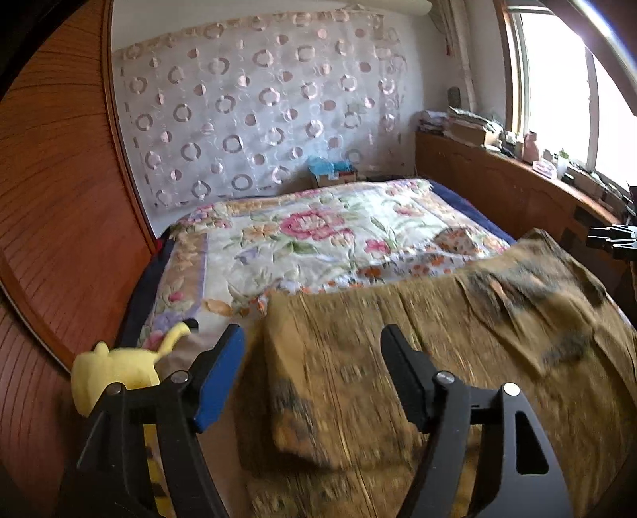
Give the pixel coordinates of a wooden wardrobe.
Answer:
(51, 199)

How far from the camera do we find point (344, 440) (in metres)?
0.135

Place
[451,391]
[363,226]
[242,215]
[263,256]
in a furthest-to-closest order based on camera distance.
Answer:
[242,215], [363,226], [263,256], [451,391]

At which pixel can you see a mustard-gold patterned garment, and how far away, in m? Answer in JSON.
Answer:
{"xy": [458, 339], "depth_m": 0.209}

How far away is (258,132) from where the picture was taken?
1512mm

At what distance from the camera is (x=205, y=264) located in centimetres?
76.2

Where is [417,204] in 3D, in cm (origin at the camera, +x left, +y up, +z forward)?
(-48.5, 29.3, 103.5)

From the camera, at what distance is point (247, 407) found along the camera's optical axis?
15.2cm

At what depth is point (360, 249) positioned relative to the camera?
2.611ft

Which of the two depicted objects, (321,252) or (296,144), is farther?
(296,144)

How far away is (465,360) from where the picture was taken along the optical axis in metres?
0.189

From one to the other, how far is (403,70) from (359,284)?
188.4 cm

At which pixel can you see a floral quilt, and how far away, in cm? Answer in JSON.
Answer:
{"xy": [318, 239], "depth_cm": 86.7}

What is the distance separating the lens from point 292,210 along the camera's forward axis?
1.067 meters

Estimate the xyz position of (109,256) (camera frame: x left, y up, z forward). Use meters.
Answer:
(0.625, 0.035, 0.573)

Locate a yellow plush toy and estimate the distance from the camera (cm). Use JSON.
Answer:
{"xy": [119, 371], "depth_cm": 23.7}

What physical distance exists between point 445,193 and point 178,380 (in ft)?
4.486

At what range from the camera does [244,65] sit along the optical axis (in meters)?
1.182

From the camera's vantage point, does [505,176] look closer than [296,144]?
Yes

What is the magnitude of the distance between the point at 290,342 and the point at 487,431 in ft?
0.486

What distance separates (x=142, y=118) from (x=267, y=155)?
1007 millimetres
